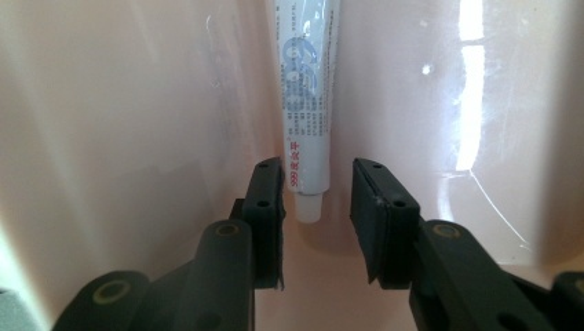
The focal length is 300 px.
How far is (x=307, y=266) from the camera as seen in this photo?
0.195m

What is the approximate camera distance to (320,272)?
0.194m

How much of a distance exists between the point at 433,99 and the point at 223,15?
110mm

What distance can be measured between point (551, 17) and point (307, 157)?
0.371ft

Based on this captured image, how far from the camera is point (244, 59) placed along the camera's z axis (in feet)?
0.509

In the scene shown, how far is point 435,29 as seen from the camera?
0.428 ft

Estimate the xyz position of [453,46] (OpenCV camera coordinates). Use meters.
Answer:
(0.071, -0.052, 0.131)

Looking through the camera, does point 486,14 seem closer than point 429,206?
Yes

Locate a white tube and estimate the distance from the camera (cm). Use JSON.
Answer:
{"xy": [307, 88], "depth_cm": 13.3}

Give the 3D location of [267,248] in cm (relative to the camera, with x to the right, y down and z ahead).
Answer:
(-0.6, 2.2, 8.0)

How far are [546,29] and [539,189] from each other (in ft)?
0.233

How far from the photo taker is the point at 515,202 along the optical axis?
0.146 meters

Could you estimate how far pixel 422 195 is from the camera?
0.517 feet

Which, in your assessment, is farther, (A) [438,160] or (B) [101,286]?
(A) [438,160]

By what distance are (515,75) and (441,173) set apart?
0.053 m

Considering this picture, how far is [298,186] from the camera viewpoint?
0.488 feet

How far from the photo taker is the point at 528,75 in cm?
12.7
